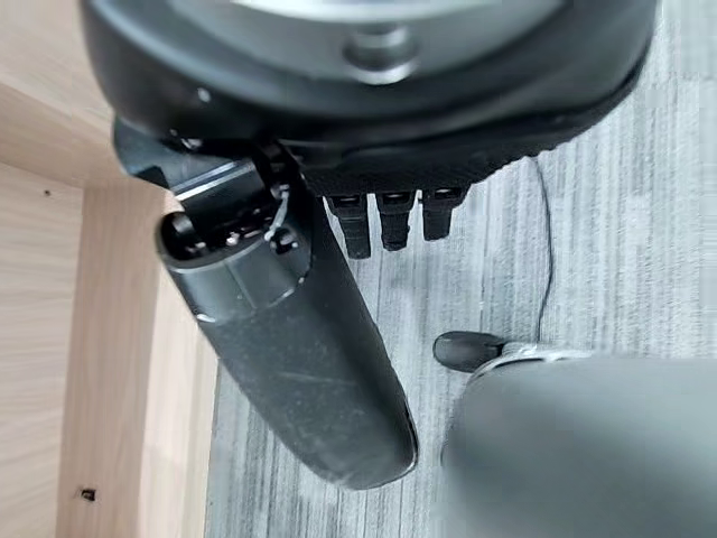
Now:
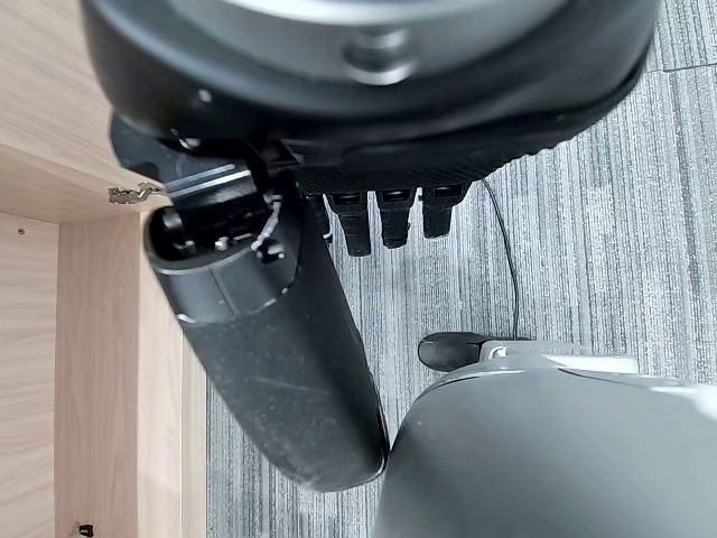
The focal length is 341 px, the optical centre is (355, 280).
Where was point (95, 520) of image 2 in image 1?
[98, 485]
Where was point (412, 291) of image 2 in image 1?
[433, 287]
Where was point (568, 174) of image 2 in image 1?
[608, 179]
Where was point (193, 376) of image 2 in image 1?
[204, 356]
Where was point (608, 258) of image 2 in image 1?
[640, 270]
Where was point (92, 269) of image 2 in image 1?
[113, 237]
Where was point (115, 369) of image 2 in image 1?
[130, 338]
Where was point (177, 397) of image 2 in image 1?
[189, 371]
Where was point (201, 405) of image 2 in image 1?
[210, 381]
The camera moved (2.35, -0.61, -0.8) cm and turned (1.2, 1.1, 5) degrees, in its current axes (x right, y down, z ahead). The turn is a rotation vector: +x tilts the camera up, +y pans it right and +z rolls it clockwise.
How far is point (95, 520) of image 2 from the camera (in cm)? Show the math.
Same point in image 1: (98, 485)
Lens distortion: small
Corrected for the turn = (98, 485) rotated by (-1.2, -1.1, -5) degrees = (104, 521)
Disparity in x = 104 − 95 = 9 px, too small to triangulate
Estimated depth ≈ 66.5 cm
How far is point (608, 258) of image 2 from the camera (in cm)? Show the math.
Same point in image 1: (640, 270)
Lens distortion: small
Corrected for the turn = (640, 270) rotated by (-1.2, -1.1, -5) degrees = (627, 253)
Disparity in x = 627 − 608 = 19 px
Pixels from centre = 627 − 355 = 272 px
Depth = (focal length × move right − pixels from centre × move ahead) / disparity = (341 × 2.35 − 272 × (-0.8)) / 19 = (801.35 − (-217.6)) / 19 = 1018.95 / 19 = 53.6 cm
